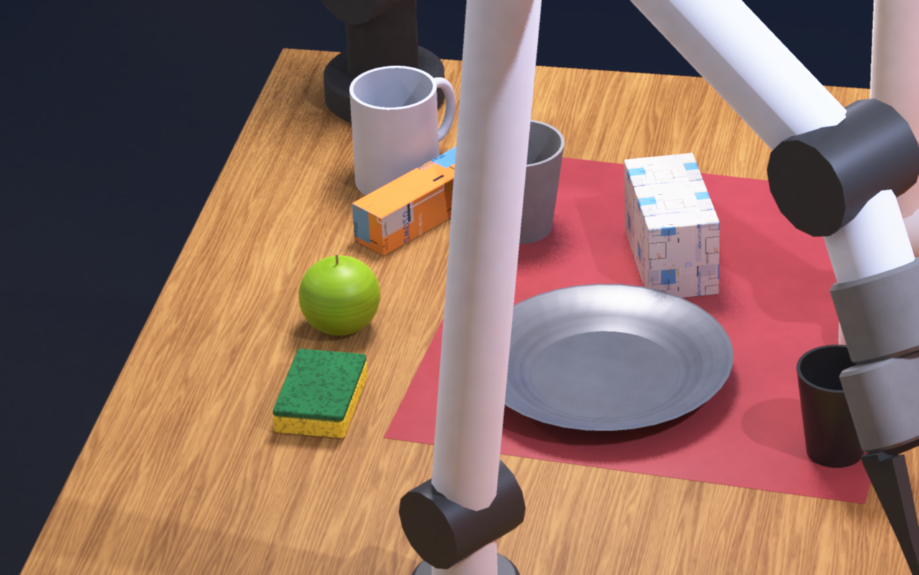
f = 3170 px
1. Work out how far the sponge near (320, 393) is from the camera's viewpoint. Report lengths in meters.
2.7 meters.
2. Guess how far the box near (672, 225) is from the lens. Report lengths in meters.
The depth is 2.9 meters.
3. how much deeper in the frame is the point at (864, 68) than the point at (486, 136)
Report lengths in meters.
2.6 meters.
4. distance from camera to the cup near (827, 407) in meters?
Somewhere near 2.6 meters.
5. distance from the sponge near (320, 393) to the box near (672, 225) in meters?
I'd say 0.4 meters.
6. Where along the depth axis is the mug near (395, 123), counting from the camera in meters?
It's roughly 3.0 meters from the lens.
